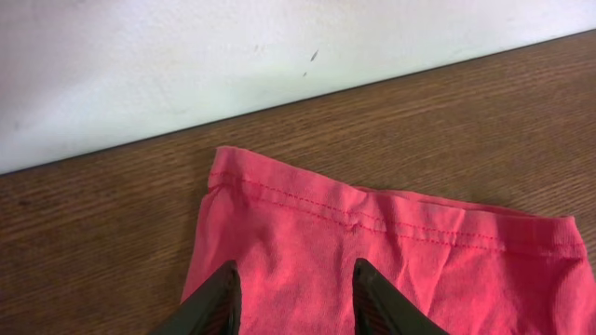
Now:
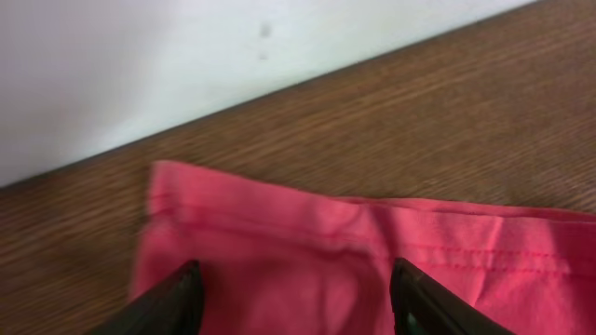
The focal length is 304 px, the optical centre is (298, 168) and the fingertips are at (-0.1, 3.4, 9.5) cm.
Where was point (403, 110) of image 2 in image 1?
[400, 125]
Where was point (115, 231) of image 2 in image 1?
[176, 198]
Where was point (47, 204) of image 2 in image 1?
[116, 173]
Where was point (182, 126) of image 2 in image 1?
[228, 119]
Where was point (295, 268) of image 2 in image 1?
[321, 234]
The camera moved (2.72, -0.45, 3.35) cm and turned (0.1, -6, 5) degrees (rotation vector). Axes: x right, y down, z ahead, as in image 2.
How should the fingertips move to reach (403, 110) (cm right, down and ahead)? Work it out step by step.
Match in image 1: (400, 125)
Lens distortion: small
With the camera's turn undone = (400, 125) rotated by (-0.1, 6, -5) degrees = (432, 113)
Parallax in x = 432 - 403 = 29 px
Pixels from centre = 432 - 298 = 134 px
Depth = (focal length * move right - pixels from centre * move ahead) / parallax = (304 * 2.72 - 134 * 3.35) / 29 = (826.88 - 448.9) / 29 = 377.98 / 29 = 13.0 cm
Right of the camera = (x - centre x) * depth / focal length = (403 - 298) * 13.0 / 304 = 4.5 cm
Down from the camera = (y - centre y) * depth / focal length = (110 - 168) * 13.0 / 304 = -2.5 cm
Offset = (right, down, depth) - fingertips = (4.5, -2.5, 13.0) - (-0.1, 3.4, 9.5) = (4.6, -5.9, 3.5) cm
Is that point where the fingertips would close? no
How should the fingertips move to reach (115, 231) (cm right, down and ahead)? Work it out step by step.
Match in image 1: (176, 198)
Lens distortion: small
With the camera's turn undone = (176, 198) rotated by (-0.1, 6, -5) degrees = (214, 206)
Parallax in x = 214 - 115 = 99 px
Pixels from centre = 214 - 298 = -84 px
Depth = (focal length * move right - pixels from centre * move ahead) / parallax = (304 * 2.72 - (-84) * 3.35) / 99 = (826.88 - (-281.4)) / 99 = 1108.28 / 99 = 11.2 cm
Right of the camera: about -6.9 cm
Down from the camera: about 2.4 cm
Offset = (right, down, depth) - fingertips = (-6.9, 2.4, 11.2) - (-0.1, 3.4, 9.5) = (-6.8, -1.0, 1.7) cm
Is that point where the fingertips would close? no
